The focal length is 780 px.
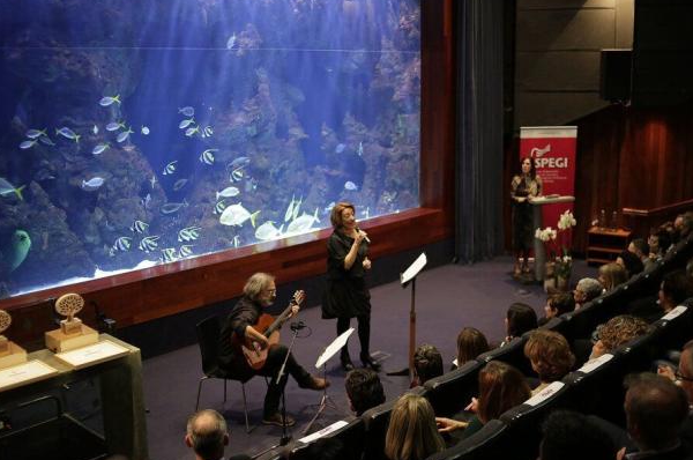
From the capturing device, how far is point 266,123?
7655 mm

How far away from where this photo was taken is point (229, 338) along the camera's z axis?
479 centimetres

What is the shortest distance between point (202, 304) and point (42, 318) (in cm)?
183

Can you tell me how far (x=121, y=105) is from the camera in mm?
6423

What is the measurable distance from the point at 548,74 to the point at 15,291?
640cm

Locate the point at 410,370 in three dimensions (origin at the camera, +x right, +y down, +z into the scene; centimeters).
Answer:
(46, 100, 554)

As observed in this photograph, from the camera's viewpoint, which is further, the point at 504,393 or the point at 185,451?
the point at 185,451

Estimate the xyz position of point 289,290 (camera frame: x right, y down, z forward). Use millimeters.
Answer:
(-536, 568, 7302)

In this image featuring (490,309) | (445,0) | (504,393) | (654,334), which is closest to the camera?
(504,393)

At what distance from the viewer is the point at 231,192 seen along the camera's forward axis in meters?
7.40

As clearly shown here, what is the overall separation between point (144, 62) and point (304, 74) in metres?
1.93

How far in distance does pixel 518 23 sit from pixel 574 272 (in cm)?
305

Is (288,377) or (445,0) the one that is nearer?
(288,377)

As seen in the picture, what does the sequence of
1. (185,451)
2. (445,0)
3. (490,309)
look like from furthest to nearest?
(445,0), (490,309), (185,451)

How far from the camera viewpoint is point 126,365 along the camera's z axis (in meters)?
4.30

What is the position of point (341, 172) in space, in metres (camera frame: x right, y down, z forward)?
(-0.06, -0.63, 8.60)

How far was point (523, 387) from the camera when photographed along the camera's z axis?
10.1 ft

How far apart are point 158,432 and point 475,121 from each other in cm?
535

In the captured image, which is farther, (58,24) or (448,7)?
(448,7)

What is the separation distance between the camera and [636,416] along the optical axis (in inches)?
98.0

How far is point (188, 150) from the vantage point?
701cm

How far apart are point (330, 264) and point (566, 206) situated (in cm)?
433

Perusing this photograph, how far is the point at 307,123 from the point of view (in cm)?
815
